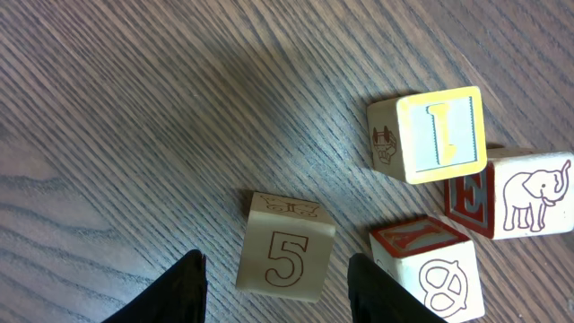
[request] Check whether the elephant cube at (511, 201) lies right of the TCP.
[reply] yep
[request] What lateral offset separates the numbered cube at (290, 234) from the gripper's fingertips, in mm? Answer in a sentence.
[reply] My estimate is 2 mm right.
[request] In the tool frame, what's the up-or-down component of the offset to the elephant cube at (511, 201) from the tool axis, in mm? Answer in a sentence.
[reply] Move 16 mm up.
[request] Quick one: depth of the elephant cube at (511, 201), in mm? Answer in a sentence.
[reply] The camera is 101 mm from the elephant cube at (511, 201).
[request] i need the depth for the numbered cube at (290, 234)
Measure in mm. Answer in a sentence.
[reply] It's about 98 mm away.
